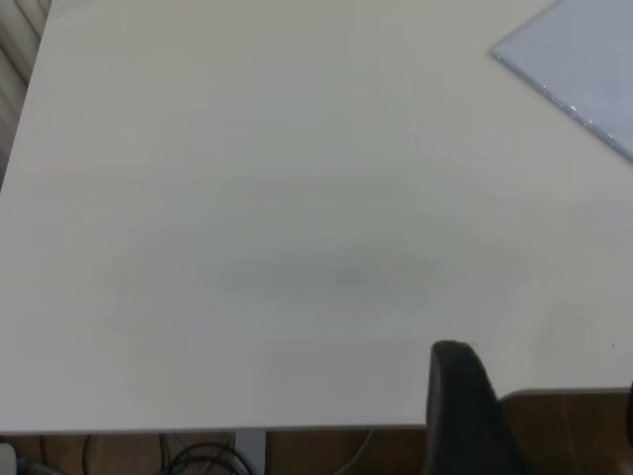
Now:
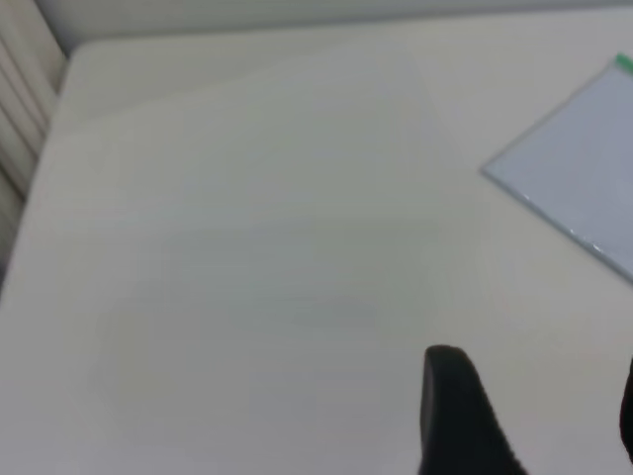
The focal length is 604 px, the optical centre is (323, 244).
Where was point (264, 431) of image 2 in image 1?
[263, 298]
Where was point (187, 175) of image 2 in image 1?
[189, 59]
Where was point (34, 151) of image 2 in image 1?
[35, 35]
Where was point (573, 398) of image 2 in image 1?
[564, 272]
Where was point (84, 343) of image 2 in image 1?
[88, 215]
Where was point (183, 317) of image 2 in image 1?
[185, 193]
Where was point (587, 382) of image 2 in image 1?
[580, 258]
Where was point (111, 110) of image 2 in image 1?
out of view
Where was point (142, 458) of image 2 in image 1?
[145, 319]
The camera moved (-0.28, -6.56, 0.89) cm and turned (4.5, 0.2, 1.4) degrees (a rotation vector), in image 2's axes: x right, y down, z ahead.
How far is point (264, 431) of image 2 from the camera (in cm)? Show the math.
Match in image 1: (263, 298)
Lens distortion: small
Corrected for the turn = (263, 298) rotated by (-4.5, -0.2, -1.4) degrees = (262, 348)
Disparity in y = 348 - 431 = -83 px
Pixels from centre = 348 - 244 = 104 px
Depth = (focal length · move down - pixels from centre · move ahead) / disparity = (604 · (-6.56) - 104 · 0.89) / (-83) = (-3962.24 - 92.56) / (-83) = -4054.8 / (-83) = 48.9 cm
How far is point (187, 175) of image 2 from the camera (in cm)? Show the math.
Match in image 1: (189, 59)
Lens distortion: small
Corrected for the turn = (189, 59) rotated by (-4.5, -0.2, -1.4) degrees = (186, 113)
Disparity in y = 113 - 175 = -62 px
Pixels from centre = 113 - 244 = -131 px
Depth = (focal length · move down - pixels from centre · move ahead) / disparity = (604 · (-6.56) - (-131) · 0.89) / (-62) = (-3962.24 - (-116.59)) / (-62) = -3845.65 / (-62) = 62.0 cm
